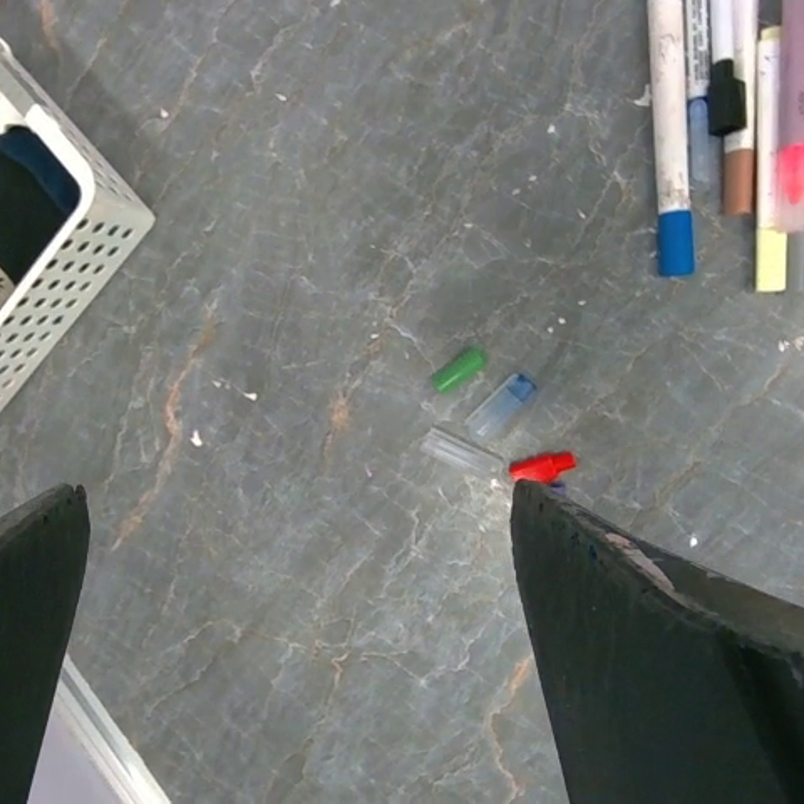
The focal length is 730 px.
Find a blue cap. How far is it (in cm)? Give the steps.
Pixel: (677, 221)
Edge pixels: (676, 211), (676, 275)
Size in pixels = 275 - 211 = 64 px
Physical size ≈ 3.1 cm
Depth = focal length × physical size / size in pixels = 730 × 3.1 / 64 = 35.4 cm
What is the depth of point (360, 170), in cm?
41.4
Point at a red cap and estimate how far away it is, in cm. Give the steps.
Pixel: (548, 461)
Edge pixels: (512, 477), (575, 461)
Size in pixels = √((575 - 512)² + (477 - 461)²) = 65 px
Physical size ≈ 3.4 cm
Depth = focal length × physical size / size in pixels = 730 × 3.4 / 65 = 38.2 cm
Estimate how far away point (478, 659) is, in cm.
41.2
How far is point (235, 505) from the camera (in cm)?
45.6
